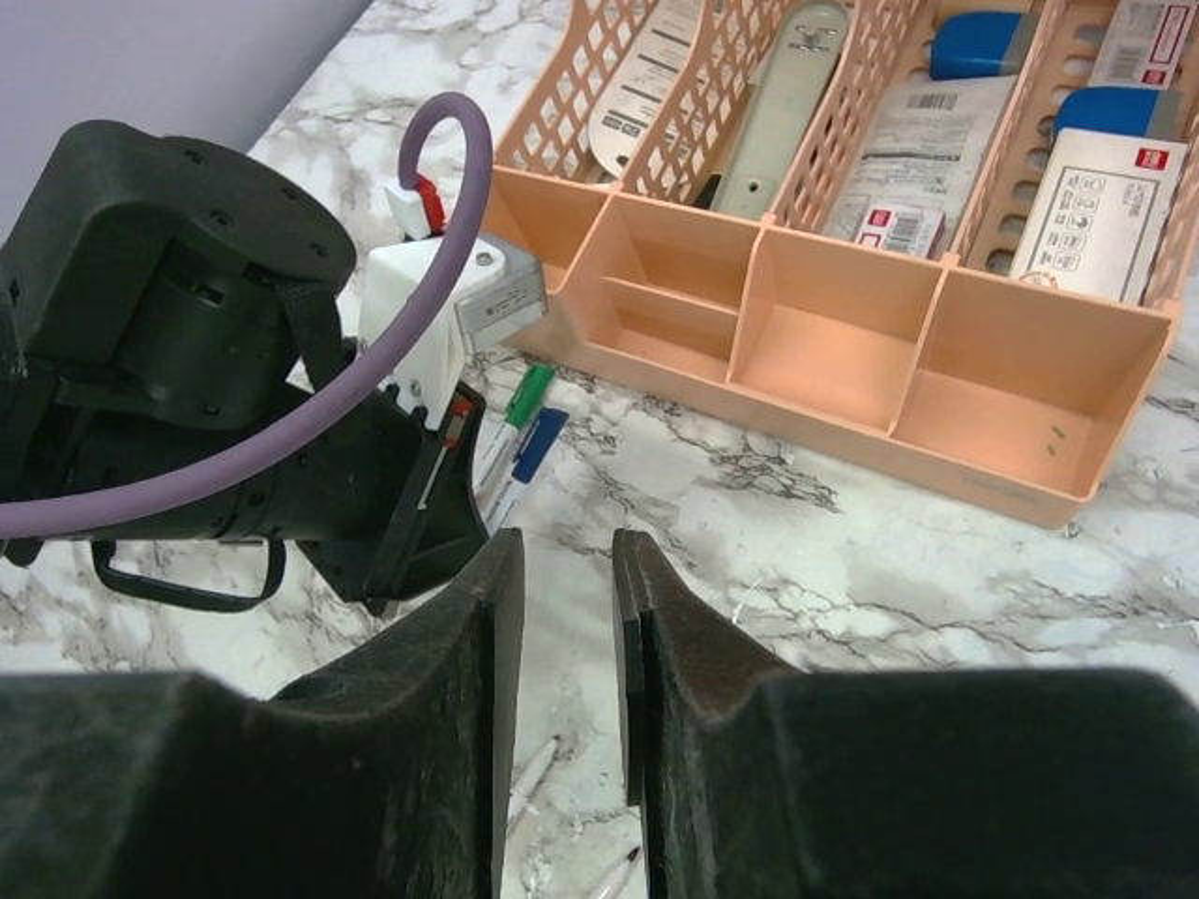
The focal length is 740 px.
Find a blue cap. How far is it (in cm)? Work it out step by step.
Position in the image: (547, 426)
Opposite edges: (517, 481), (556, 410)
Size in pixels = sqrt((556 - 517)^2 + (481 - 410)^2) = 81 px
Actual size: about 4.7 cm
Distance from the camera = focal length * actual size / size in pixels = 740 * 4.7 / 81 = 42.9 cm
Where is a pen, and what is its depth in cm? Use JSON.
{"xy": [626, 866], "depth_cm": 32.8}
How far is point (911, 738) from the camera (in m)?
0.033
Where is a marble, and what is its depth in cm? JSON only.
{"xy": [847, 566], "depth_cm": 35.3}
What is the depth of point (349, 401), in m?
0.164
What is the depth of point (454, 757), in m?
0.076
